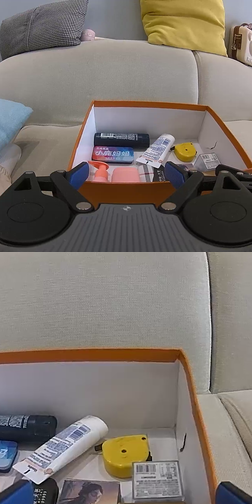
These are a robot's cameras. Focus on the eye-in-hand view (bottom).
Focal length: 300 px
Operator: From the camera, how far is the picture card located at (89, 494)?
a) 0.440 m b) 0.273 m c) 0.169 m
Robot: b
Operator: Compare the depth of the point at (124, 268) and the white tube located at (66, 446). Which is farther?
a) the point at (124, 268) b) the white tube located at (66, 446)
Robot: a
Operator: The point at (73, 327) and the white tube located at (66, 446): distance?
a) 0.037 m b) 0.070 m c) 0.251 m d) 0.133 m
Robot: c
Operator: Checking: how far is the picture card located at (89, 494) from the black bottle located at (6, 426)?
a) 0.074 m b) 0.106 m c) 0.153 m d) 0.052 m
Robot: c
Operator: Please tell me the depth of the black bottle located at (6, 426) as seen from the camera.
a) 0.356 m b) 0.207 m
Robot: a
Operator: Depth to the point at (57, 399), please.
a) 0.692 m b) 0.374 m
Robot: b
